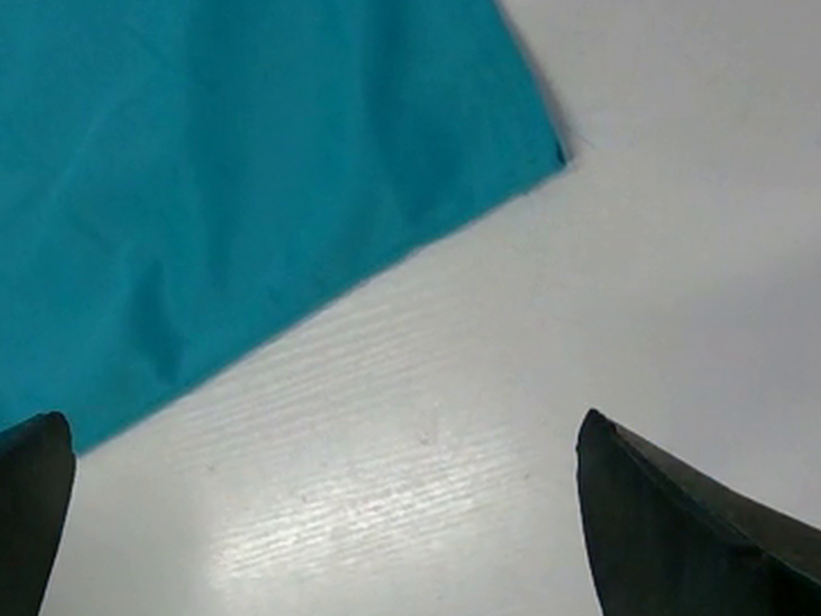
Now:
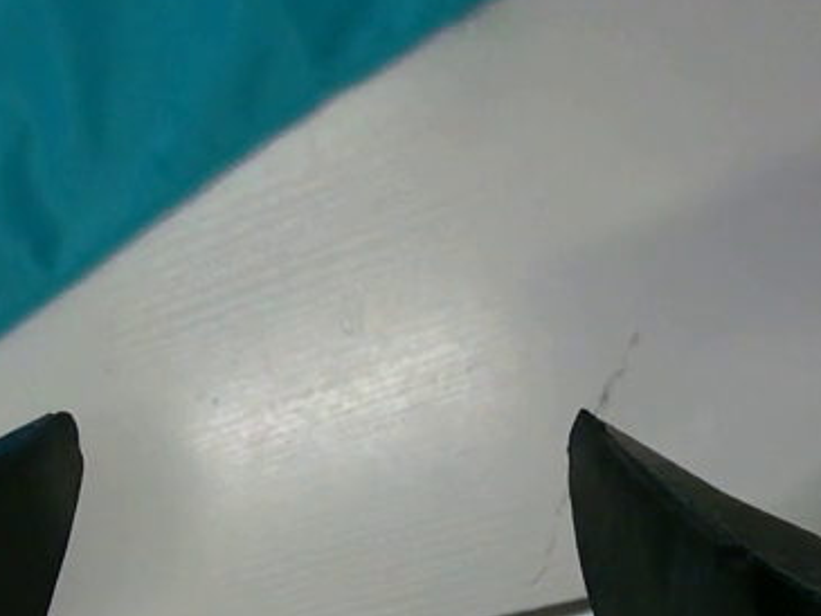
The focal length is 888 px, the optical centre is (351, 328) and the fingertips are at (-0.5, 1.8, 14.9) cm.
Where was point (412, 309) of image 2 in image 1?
[479, 424]
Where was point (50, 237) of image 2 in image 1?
[173, 353]
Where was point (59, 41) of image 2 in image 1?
[195, 194]
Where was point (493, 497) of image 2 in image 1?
[546, 590]
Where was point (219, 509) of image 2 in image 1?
[301, 595]
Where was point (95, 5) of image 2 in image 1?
[228, 167]
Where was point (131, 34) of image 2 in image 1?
[256, 192]
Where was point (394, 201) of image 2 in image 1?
[467, 334]
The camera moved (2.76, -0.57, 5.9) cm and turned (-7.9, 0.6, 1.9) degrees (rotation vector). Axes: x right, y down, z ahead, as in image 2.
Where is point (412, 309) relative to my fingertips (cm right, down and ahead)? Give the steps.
In image 1: (479, 424)
Lens distortion: small
Corrected for the turn = (479, 424) rotated by (7.9, -0.6, -1.9) degrees = (470, 297)
Parallax in x = 470 - 412 = 58 px
Pixels from centre = 470 - 351 = 119 px
Depth = (focal length * move right - pixels from centre * move ahead) / parallax = (888 * 2.76 - 119 * 5.9) / 58 = (2450.88 - 702.1) / 58 = 1748.78 / 58 = 30.2 cm
Right of the camera = (x - centre x) * depth / focal length = (412 - 351) * 30.2 / 888 = 2.1 cm
Down from the camera = (y - centre y) * depth / focal length = (309 - 328) * 30.2 / 888 = -0.6 cm
From the fingertips = (right, down, depth) - fingertips = (2.1, -0.6, 30.2) - (-0.5, 1.8, 14.9) = (2.6, -2.4, 15.3) cm
If I closed now, would that point be between the fingertips? no
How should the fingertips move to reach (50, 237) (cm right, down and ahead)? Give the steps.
In image 1: (173, 353)
Lens distortion: small
Corrected for the turn = (173, 353) rotated by (7.9, -0.6, -1.9) degrees = (161, 236)
Parallax in x = 161 - 50 = 111 px
Pixels from centre = 161 - 351 = -190 px
Depth = (focal length * move right - pixels from centre * move ahead) / parallax = (888 * 2.76 - (-190) * 5.9) / 111 = (2450.88 - (-1121)) / 111 = 3571.88 / 111 = 32.2 cm
Right of the camera = (x - centre x) * depth / focal length = (50 - 351) * 32.2 / 888 = -10.9 cm
Down from the camera = (y - centre y) * depth / focal length = (237 - 328) * 32.2 / 888 = -3.3 cm
From the fingertips = (right, down, depth) - fingertips = (-10.9, -3.3, 32.2) - (-0.5, 1.8, 14.9) = (-10.4, -5.1, 17.3) cm
If I closed now, would that point be between the fingertips? no
